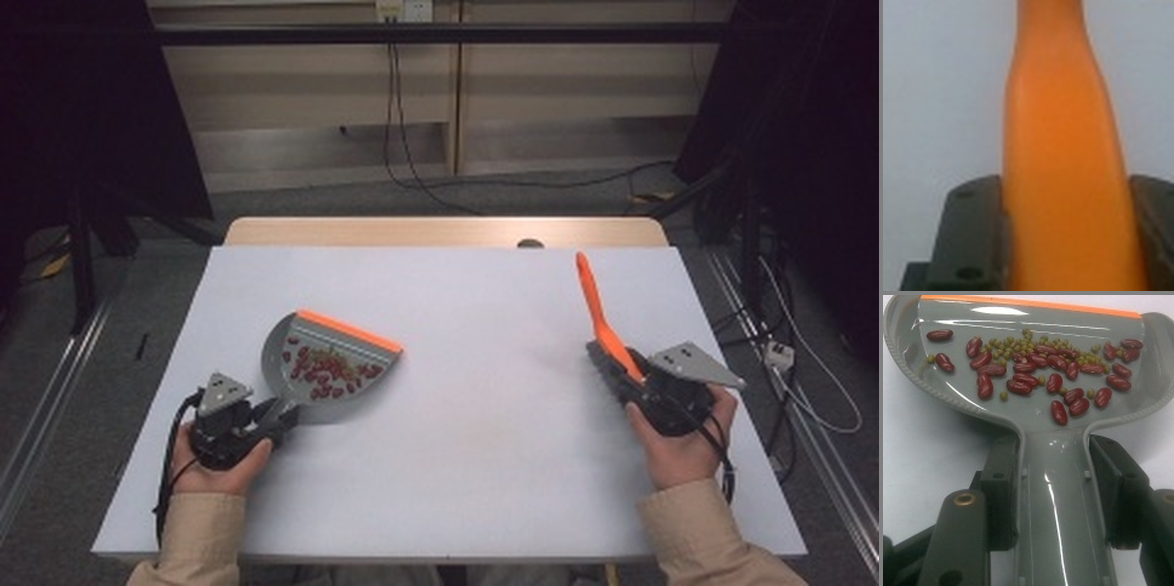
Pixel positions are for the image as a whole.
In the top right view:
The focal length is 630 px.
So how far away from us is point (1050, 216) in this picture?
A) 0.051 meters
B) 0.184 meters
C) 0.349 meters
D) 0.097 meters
D
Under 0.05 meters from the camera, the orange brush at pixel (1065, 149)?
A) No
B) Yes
A
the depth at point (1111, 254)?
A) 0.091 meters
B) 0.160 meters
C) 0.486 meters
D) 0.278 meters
A
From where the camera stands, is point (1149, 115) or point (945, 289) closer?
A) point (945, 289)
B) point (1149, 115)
A
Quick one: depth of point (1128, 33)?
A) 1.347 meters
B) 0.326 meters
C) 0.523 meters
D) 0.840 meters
B
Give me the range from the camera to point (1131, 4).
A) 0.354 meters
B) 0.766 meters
A
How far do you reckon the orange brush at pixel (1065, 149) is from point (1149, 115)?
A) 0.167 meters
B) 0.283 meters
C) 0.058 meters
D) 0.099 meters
A
